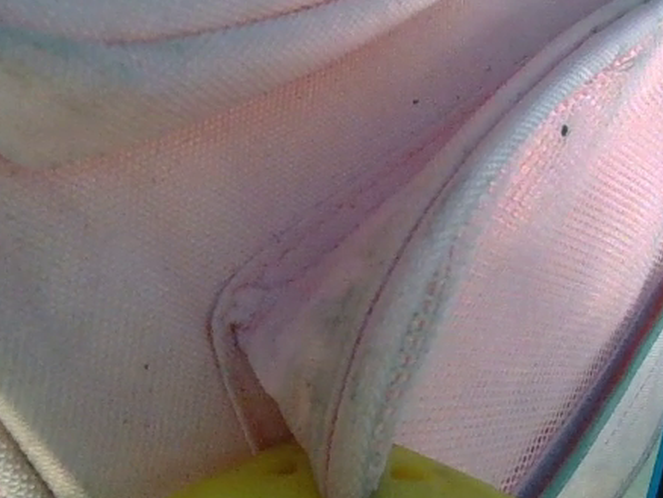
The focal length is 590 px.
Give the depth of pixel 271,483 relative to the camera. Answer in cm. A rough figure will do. 7 centimeters.
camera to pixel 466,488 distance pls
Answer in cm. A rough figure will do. 7 centimeters.
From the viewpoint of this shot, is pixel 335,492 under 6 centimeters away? No.
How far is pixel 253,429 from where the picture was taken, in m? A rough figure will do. 0.09 meters.
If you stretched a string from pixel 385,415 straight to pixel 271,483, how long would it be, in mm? 18 millimeters.
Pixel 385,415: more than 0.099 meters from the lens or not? No.
